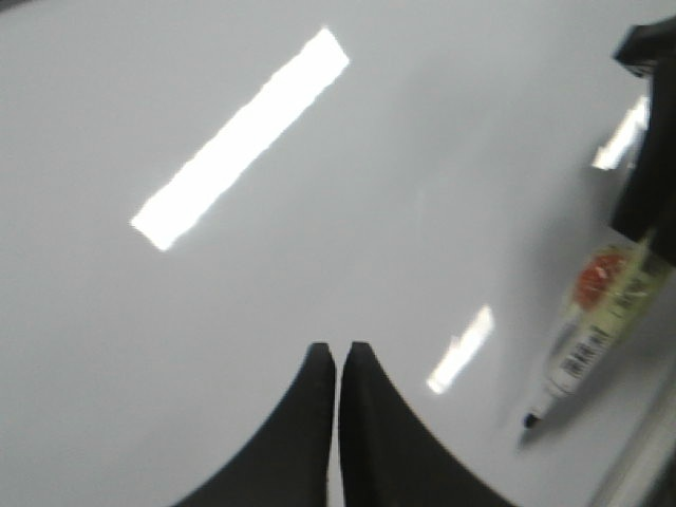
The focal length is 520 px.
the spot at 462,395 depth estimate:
10.0 in
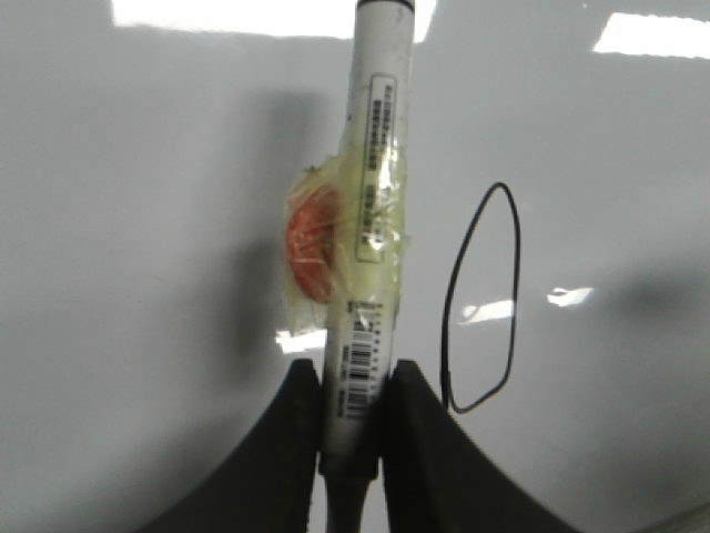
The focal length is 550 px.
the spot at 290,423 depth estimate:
3.4 in
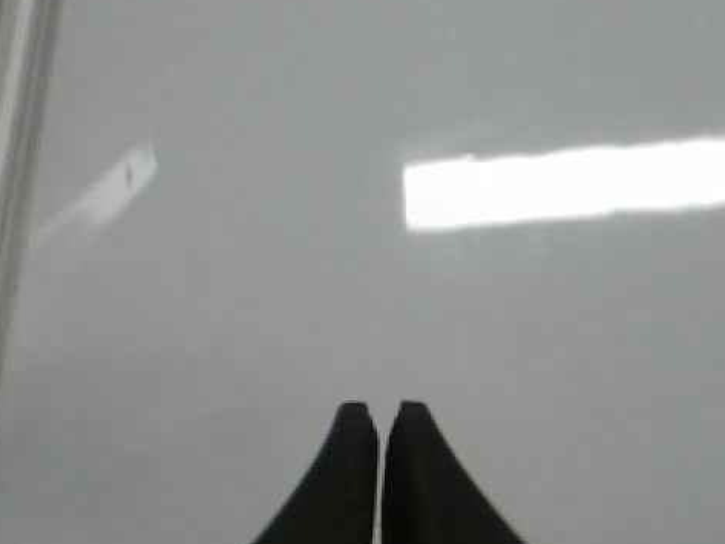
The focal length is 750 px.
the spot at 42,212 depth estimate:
8.2 in
